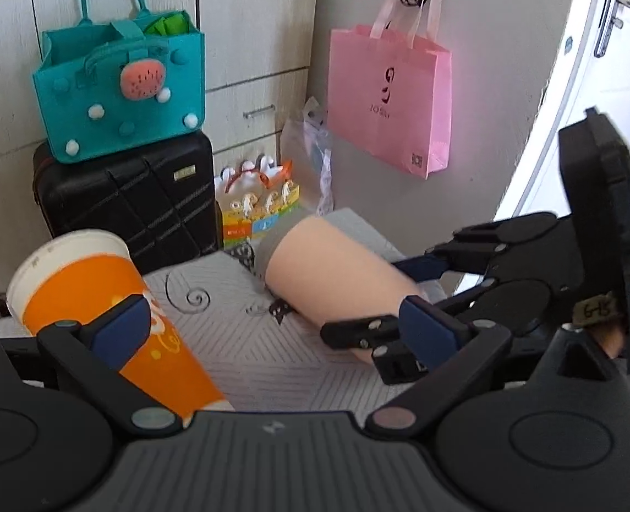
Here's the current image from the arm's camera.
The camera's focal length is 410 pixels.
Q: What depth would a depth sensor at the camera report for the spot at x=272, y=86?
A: 1030 mm
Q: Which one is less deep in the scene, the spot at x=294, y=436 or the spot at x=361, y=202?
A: the spot at x=294, y=436
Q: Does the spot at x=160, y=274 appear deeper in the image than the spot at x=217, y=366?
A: yes
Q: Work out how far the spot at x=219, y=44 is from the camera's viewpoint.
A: 842 mm
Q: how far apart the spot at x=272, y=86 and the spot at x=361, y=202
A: 398 mm
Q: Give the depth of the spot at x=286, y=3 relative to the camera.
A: 881 mm
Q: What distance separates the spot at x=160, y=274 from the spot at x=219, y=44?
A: 744 mm
